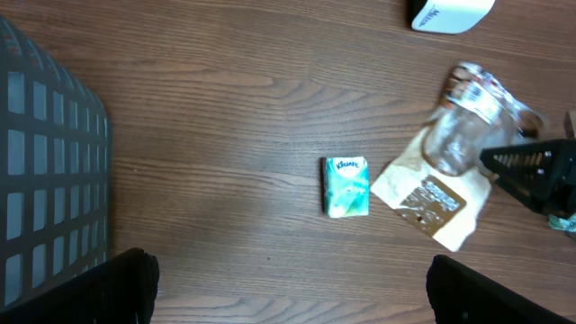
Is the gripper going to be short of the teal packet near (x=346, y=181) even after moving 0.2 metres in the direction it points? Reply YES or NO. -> YES.
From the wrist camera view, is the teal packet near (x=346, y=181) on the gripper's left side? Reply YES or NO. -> NO.
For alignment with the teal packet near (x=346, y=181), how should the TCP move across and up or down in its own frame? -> Right: 0.069 metres / down: 0.105 metres.
